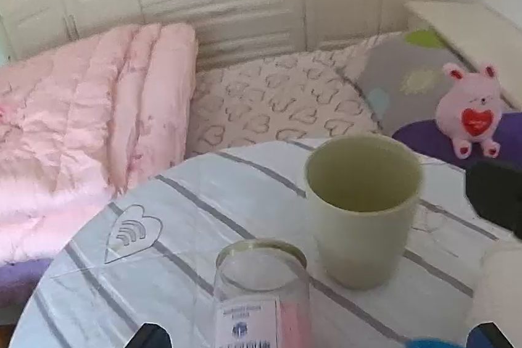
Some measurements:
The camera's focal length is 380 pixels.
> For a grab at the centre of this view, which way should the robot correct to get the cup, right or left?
right
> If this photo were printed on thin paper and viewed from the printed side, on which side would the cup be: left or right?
right
